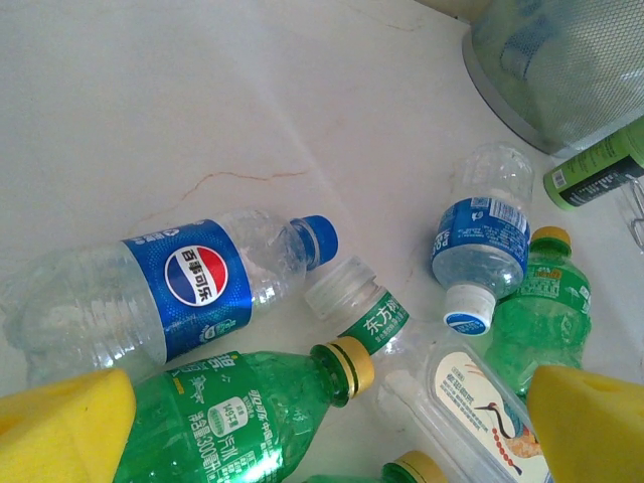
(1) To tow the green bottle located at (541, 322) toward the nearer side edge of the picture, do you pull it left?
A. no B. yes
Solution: A
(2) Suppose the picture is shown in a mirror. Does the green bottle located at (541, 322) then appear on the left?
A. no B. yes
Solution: B
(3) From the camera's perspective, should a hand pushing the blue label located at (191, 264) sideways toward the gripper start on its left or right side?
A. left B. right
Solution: A
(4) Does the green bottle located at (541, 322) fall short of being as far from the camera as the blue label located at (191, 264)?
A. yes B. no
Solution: B
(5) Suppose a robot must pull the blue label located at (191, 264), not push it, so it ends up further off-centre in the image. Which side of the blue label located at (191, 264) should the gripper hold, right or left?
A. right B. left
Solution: B
